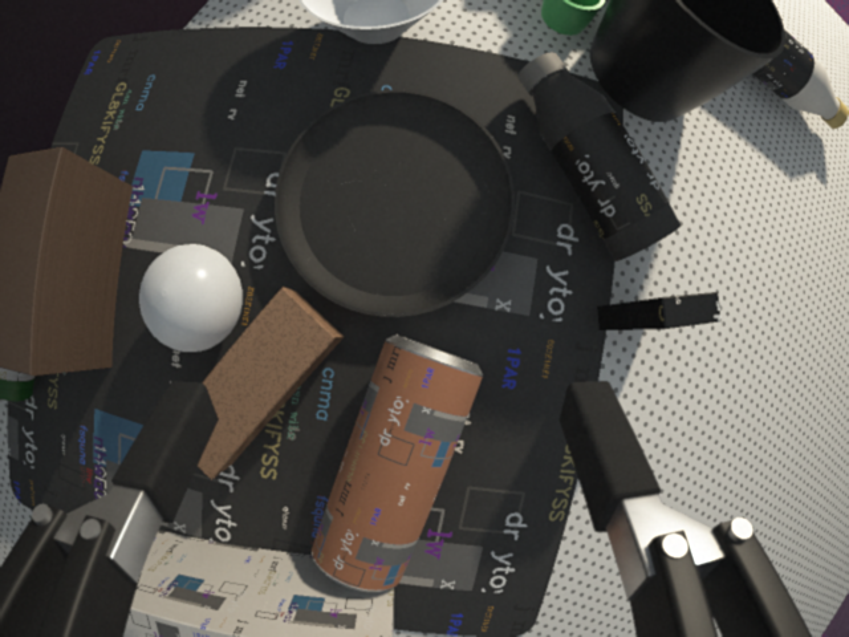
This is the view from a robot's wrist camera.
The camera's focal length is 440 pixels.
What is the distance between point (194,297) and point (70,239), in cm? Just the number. 10
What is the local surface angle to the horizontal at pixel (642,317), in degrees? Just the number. 90
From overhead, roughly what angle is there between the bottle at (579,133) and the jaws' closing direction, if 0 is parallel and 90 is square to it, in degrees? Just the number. 61
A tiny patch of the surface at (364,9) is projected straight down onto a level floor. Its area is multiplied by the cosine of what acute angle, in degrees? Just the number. 0
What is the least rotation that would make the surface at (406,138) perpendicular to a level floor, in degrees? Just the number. 90
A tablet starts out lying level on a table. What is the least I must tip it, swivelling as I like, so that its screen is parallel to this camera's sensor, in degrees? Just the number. 3
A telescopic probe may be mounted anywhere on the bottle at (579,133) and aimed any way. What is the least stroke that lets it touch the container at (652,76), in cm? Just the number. 3
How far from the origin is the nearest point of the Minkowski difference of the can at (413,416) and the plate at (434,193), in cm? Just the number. 1
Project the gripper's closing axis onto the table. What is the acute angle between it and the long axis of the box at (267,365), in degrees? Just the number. 47
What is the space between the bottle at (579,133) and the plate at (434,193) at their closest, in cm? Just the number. 3
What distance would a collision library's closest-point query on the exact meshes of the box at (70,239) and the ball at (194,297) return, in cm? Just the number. 5
